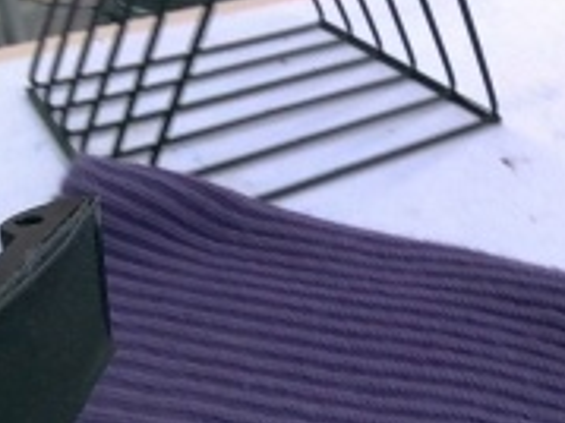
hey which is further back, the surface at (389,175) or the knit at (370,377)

surface at (389,175)

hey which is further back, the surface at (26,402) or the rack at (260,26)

rack at (260,26)

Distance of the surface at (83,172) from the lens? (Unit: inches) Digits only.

9.1

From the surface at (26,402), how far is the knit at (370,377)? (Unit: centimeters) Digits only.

12.5

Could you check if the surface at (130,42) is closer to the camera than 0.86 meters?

yes

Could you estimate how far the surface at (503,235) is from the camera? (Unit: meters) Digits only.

0.266

